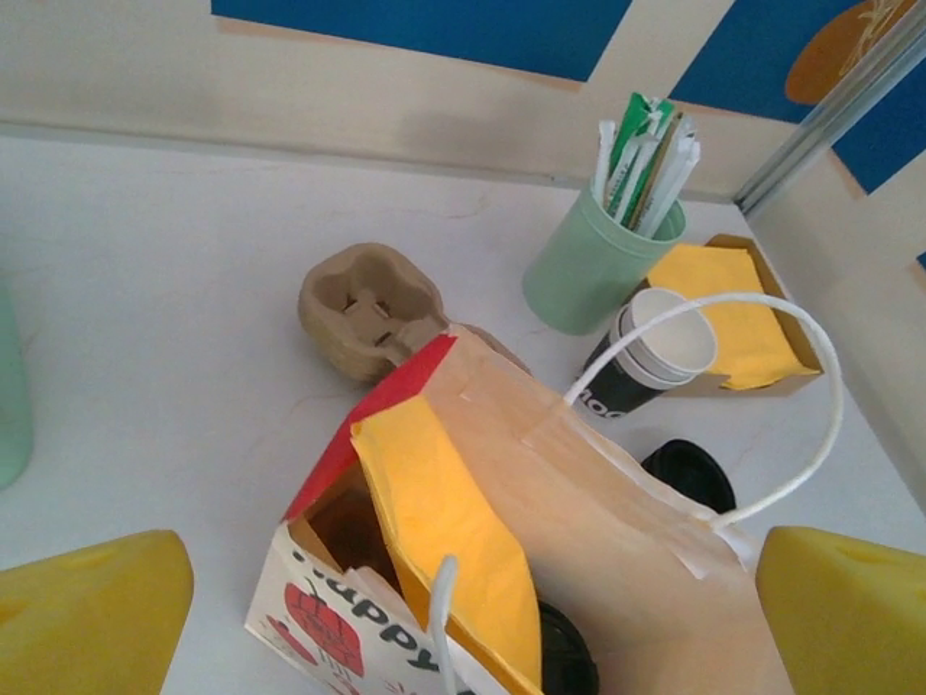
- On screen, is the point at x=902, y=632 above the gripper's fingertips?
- No.
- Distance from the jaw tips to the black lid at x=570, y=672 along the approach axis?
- 14.4 centimetres ahead.
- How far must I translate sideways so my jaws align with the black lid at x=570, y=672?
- That's 5.9 centimetres to the right.
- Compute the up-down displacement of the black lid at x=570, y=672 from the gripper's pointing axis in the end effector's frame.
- 23.9 centimetres down relative to the gripper axis.
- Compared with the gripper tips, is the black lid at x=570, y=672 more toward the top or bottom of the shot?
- The black lid at x=570, y=672 is nearer the bottom of the shot than the gripper tips.
